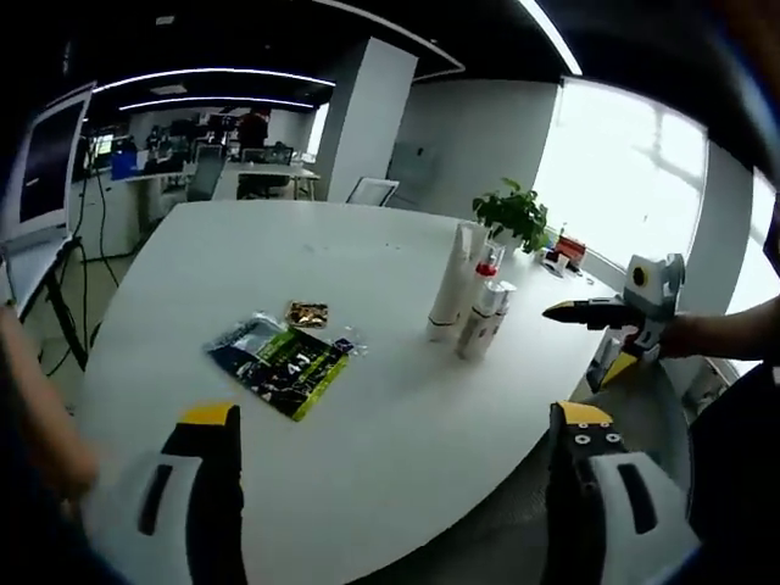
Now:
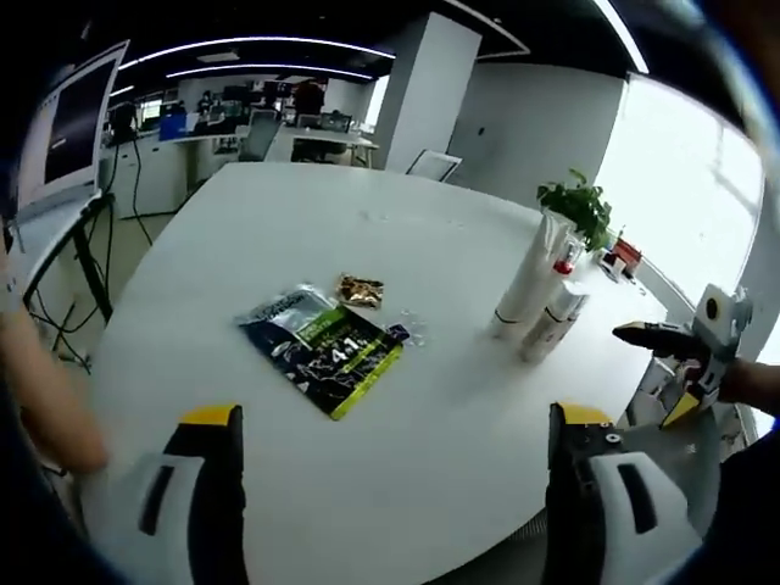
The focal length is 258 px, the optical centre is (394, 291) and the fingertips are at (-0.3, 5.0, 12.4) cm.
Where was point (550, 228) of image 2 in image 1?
[465, 236]
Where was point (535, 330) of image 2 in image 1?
[467, 329]
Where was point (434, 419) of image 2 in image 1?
[383, 413]
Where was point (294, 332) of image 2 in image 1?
[254, 353]
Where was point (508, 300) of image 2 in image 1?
[438, 305]
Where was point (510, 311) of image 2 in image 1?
[441, 315]
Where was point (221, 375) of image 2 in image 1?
[196, 395]
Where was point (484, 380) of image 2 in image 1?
[426, 378]
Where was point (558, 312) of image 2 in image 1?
[484, 309]
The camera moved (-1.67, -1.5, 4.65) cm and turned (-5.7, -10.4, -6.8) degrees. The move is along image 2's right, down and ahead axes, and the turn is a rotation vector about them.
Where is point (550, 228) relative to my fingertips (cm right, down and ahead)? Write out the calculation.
Match in image 1: (465, 236)
Lens distortion: too large to triangulate
Depth by eye ≈ 24.9 cm
Right of the camera ≈ 17.7 cm
Down from the camera ≈ -7.2 cm
From the fingertips = (right, down, depth) − fingertips = (17.7, -7.2, 24.9) − (-0.3, 5.0, 12.4) = (18.0, -12.2, 12.5) cm
Between the fingers? no
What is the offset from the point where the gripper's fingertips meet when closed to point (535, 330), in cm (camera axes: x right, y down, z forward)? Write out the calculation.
Match in image 1: (467, 329)
Lens distortion: too large to triangulate
Depth by eye ≈ 29.4 cm
Right of the camera ≈ 18.1 cm
Down from the camera ≈ 5.0 cm
From the fingertips = (right, down, depth) − fingertips = (18.1, 5.0, 29.4) − (-0.3, 5.0, 12.4) = (18.4, 0.0, 17.0) cm
Between the fingers? no
